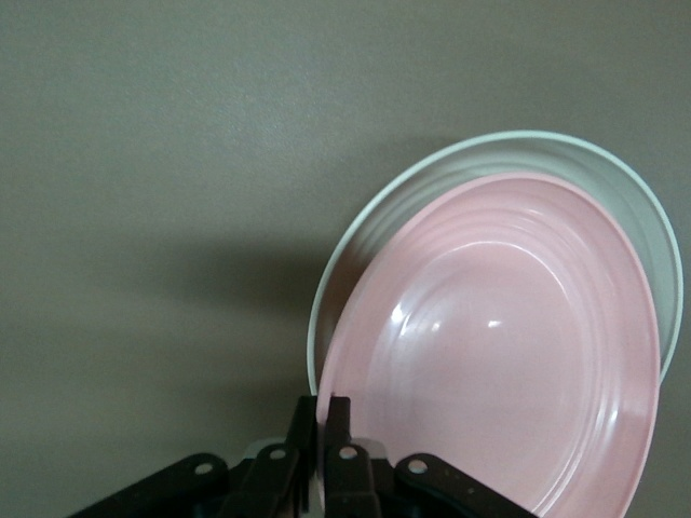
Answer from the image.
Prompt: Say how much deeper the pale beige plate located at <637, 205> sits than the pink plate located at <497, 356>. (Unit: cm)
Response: 3.6cm

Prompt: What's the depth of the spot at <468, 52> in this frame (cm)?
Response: 20.2cm

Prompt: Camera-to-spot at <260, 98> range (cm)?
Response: 19.5cm

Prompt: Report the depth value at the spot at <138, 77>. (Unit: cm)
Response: 18.7cm

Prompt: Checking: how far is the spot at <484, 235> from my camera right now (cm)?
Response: 17.4cm

